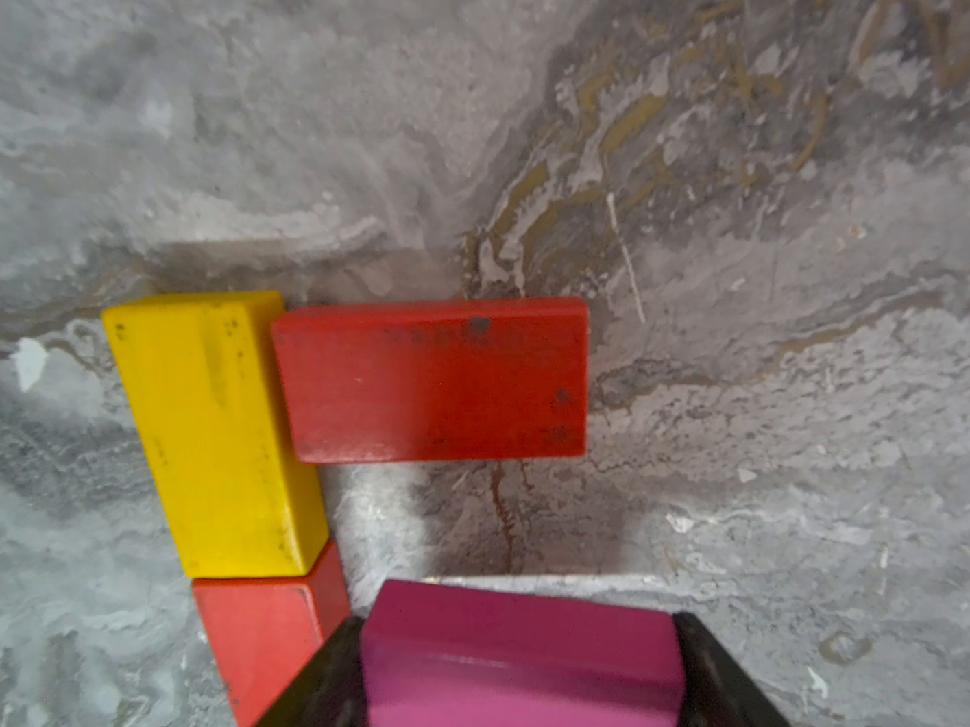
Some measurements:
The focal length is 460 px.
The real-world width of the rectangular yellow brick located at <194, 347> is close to 30 millimetres.
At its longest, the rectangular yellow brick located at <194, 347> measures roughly 61 millimetres.
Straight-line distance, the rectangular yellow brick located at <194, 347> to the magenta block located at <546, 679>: 89 millimetres.
